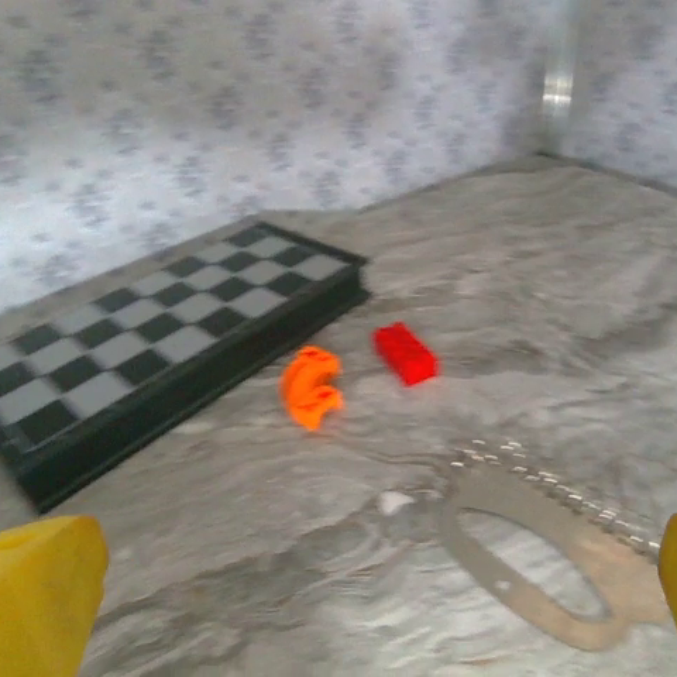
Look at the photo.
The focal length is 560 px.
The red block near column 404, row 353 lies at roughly 470mm from the camera.
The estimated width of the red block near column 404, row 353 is 36mm.
